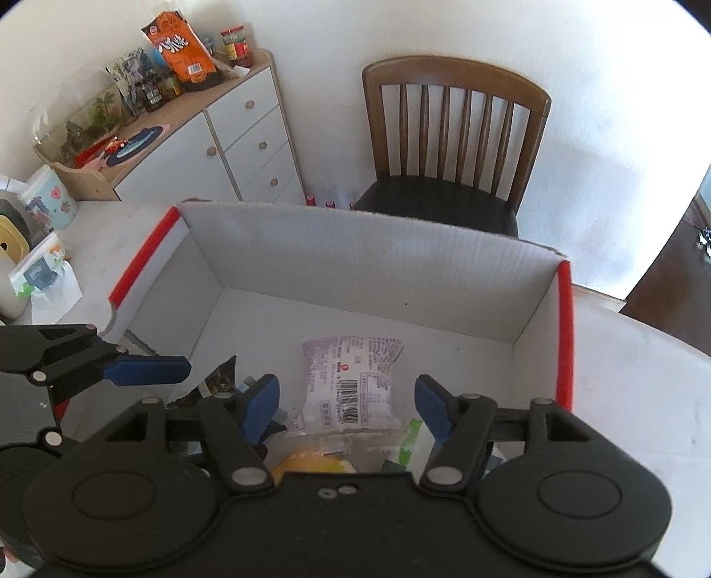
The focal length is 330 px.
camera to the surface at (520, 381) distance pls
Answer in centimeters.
19.1 cm.
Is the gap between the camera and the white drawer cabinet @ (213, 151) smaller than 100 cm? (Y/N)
Y.
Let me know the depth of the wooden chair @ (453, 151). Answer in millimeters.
738 mm.
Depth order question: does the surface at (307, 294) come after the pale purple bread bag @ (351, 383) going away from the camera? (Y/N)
Y.
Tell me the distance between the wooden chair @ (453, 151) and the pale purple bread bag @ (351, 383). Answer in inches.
29.2 in.
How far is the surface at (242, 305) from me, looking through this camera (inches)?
11.0 in.
